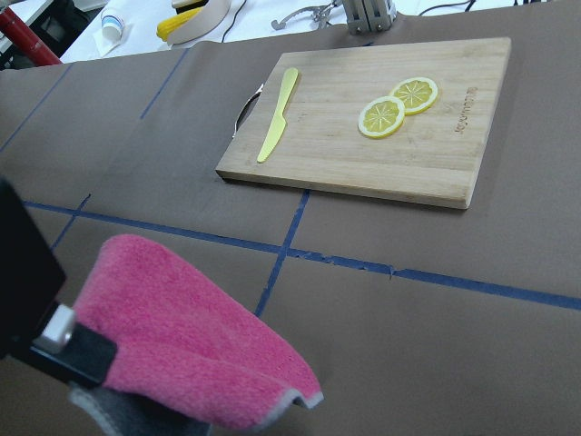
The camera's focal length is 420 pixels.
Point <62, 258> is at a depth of 62 centimetres.
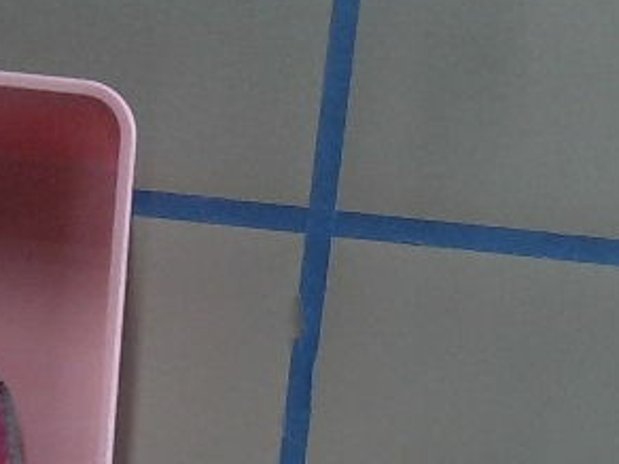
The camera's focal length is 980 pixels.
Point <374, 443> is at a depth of 38 centimetres.
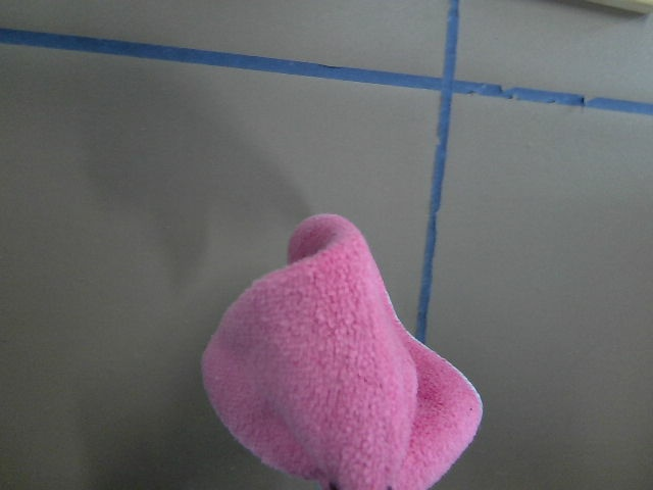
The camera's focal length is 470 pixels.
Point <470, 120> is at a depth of 39 centimetres.
